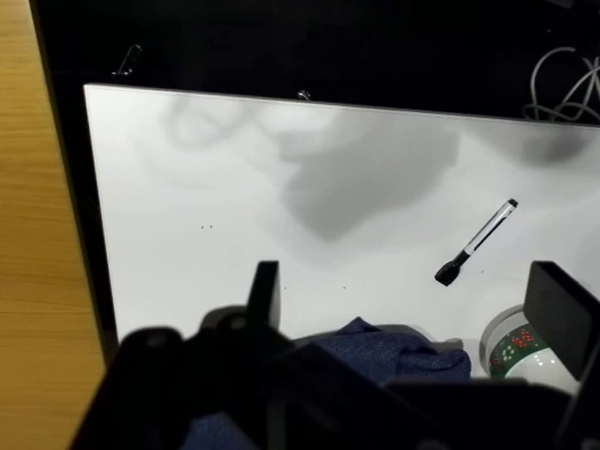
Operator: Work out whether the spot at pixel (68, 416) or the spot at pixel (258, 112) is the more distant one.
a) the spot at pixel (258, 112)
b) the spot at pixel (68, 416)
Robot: b)
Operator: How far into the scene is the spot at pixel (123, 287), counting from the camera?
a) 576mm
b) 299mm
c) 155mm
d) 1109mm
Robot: a)
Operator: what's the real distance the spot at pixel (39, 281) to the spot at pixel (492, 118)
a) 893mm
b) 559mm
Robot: b)
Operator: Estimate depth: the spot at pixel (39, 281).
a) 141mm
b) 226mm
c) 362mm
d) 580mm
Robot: d)
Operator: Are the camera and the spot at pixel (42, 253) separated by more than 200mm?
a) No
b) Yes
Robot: b)
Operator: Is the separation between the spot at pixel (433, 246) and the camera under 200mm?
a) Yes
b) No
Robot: b)
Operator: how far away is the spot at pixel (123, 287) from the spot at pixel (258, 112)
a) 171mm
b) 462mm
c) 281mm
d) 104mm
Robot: c)
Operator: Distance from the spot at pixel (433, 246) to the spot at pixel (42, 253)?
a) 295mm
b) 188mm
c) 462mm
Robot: c)
